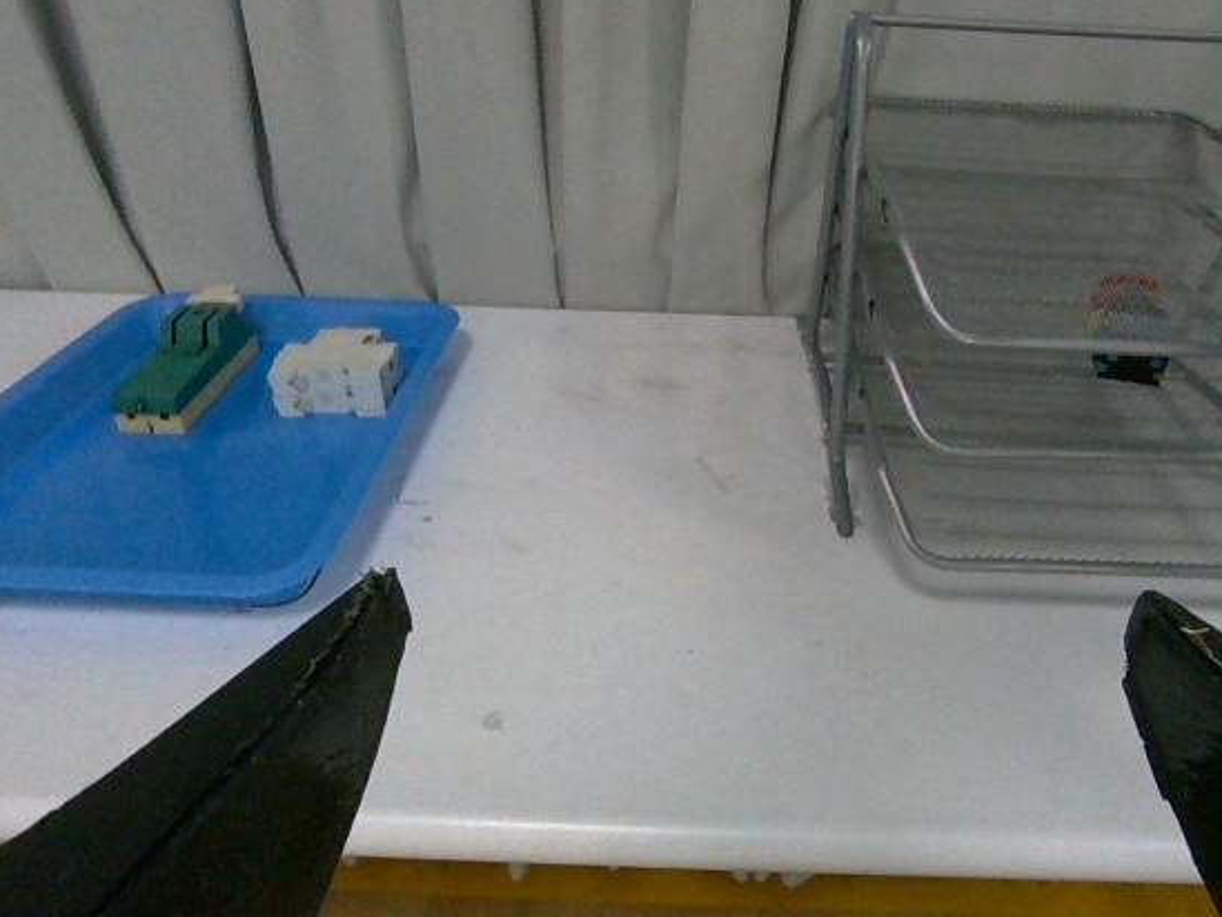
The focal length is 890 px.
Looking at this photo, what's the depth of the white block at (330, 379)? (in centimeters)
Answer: ~60.5 centimeters
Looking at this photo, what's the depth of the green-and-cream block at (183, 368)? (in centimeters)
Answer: ~61.2 centimeters
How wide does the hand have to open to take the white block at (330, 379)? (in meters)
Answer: ~0.088 meters
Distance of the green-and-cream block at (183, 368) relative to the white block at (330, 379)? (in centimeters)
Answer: ~10.6 centimeters
